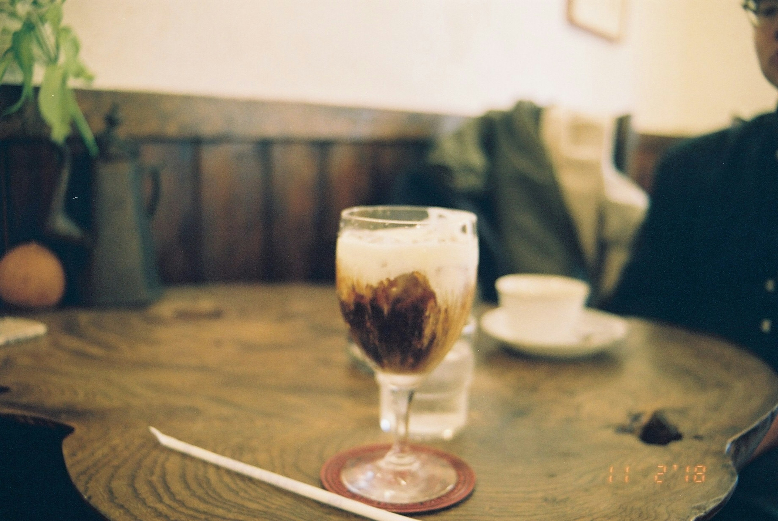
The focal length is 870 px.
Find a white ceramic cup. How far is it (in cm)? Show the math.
Location: (542, 305)
Edges: (498, 295), (580, 315)
Size in the image = √((580 - 498)² + (315 - 295)²) = 84 px
Real size ≈ 7.6 cm
Distance = focal length · real size / size in the image = 870 · 7.6 / 84 = 78.7 cm
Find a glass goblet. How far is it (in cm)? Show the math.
Location: (405, 325)
Edges: (398, 502), (408, 206)
Size in the image = √((408 - 398)² + (502 - 206)²) = 296 px
Real size ≈ 18.8 cm
Distance = focal length · real size / size in the image = 870 · 18.8 / 296 = 55.3 cm
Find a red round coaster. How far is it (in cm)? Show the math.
Location: (400, 508)
Edges: (321, 473), (473, 487)
Size in the image = √((473 - 321)² + (487 - 473)²) = 153 px
Real size ≈ 9.5 cm
Distance = focal length · real size / size in the image = 870 · 9.5 / 153 = 54.0 cm
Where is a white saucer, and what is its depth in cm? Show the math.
Location: (579, 343)
Edges: (484, 330), (625, 335)
Size in the image = √((625 - 484)² + (335 - 330)²) = 141 px
Real size ≈ 13.0 cm
Distance = focal length · real size / size in the image = 870 · 13.0 / 141 = 80.2 cm
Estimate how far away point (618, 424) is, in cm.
62.6
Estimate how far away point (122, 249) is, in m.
0.89
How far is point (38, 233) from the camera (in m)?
0.87
